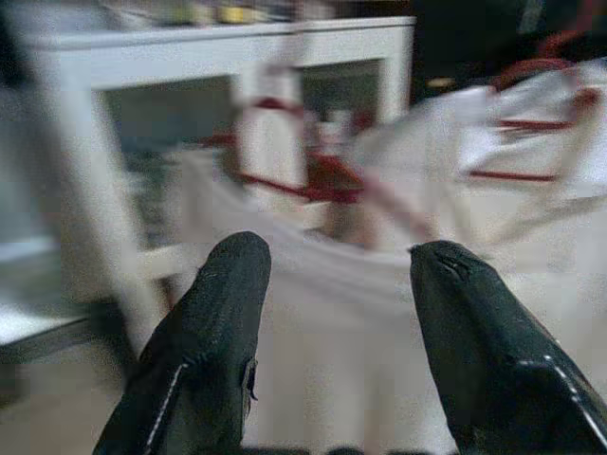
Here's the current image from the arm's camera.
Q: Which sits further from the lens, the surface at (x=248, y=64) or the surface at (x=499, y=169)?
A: surface at (x=248, y=64)
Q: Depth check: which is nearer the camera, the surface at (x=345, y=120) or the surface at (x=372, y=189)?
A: surface at (x=372, y=189)
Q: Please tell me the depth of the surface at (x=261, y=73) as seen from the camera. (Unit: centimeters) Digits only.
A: 75.1
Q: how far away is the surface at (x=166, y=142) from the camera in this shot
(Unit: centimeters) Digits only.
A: 86.4
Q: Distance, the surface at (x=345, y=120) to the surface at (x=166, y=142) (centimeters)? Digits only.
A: 44.3
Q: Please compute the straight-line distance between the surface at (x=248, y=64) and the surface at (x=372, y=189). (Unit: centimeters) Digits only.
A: 43.0
